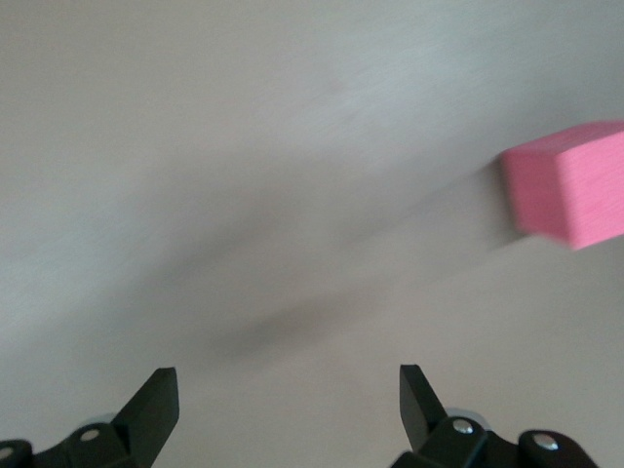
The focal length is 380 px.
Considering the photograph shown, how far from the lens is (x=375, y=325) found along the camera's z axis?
28.7 cm

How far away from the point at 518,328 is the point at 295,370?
6.96 inches

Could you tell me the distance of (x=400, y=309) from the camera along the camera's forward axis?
11.23 inches

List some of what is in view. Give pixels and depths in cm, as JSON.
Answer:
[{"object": "red block", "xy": [570, 185], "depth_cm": 21.3}]

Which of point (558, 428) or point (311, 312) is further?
point (558, 428)

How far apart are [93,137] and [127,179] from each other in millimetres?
34

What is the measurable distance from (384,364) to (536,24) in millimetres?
261

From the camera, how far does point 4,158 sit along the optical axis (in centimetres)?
25.2

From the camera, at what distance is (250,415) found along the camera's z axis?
0.301 meters

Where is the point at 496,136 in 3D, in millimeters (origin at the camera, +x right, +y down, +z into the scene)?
(127, -69, 260)

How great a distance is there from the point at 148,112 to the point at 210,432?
24.8 cm

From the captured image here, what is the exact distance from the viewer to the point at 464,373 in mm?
300

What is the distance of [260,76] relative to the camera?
0.246 meters

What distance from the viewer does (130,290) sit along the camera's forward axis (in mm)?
274

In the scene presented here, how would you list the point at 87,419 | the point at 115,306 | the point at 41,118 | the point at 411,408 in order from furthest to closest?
1. the point at 87,419
2. the point at 115,306
3. the point at 41,118
4. the point at 411,408

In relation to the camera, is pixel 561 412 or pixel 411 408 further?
pixel 561 412

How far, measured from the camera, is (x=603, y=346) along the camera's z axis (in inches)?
11.79

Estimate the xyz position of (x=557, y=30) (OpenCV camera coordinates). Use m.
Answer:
(0.160, -0.135, 0.246)
